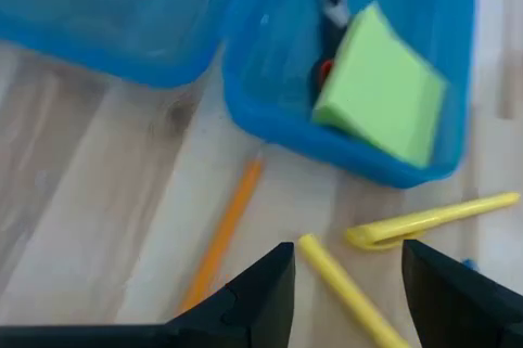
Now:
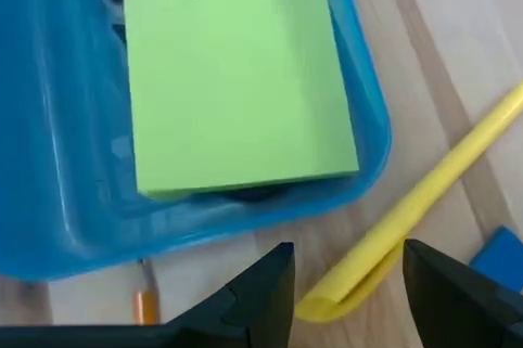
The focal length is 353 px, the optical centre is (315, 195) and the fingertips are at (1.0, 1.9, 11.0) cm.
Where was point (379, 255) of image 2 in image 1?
[405, 230]
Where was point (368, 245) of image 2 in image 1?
[400, 221]
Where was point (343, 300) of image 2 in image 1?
[376, 242]
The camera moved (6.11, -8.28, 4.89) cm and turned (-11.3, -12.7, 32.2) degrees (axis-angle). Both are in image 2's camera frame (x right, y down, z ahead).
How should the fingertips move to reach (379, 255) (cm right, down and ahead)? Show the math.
Same point in image 1: (405, 230)
Lens distortion: small
Corrected for the turn = (405, 230) rotated by (11.3, 12.7, -32.2) degrees = (478, 81)
Shift in y = 81 - 255 = -174 px
Pixels from centre = 81 - 195 = -114 px
Depth = (focal length · move down - pixels from centre · move ahead) / shift = (353 · (-8.28) - (-114) · 4.89) / (-174) = (-2922.84 - (-557.46)) / (-174) = -2365.38 / (-174) = 13.6 cm
Right of the camera = (x - centre x) · depth / focal length = (379 - 315) · 13.6 / 353 = 2.5 cm
Down from the camera = (y - centre y) · depth / focal length = (255 - 195) · 13.6 / 353 = 2.3 cm
Offset = (right, down, depth) - fingertips = (2.5, 2.3, 13.6) - (1.0, 1.9, 11.0) = (1.5, 0.4, 2.6) cm
Between the fingers? no
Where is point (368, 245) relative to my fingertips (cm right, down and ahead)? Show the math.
Same point in image 1: (400, 221)
Lens distortion: small
Corrected for the turn = (400, 221) rotated by (11.3, 12.7, -32.2) degrees = (468, 76)
Shift in y = 76 - 245 = -169 px
Pixels from centre = 76 - 195 = -119 px
Depth = (focal length · move down - pixels from centre · move ahead) / shift = (353 · (-8.28) - (-119) · 4.89) / (-169) = (-2922.84 - (-581.91)) / (-169) = -2340.93 / (-169) = 13.9 cm
Right of the camera = (x - centre x) · depth / focal length = (368 - 315) · 13.9 / 353 = 2.1 cm
Down from the camera = (y - centre y) · depth / focal length = (245 - 195) · 13.9 / 353 = 2.0 cm
Offset = (right, down, depth) - fingertips = (2.1, 2.0, 13.9) - (1.0, 1.9, 11.0) = (1.1, 0.1, 2.9) cm
Between the fingers? no
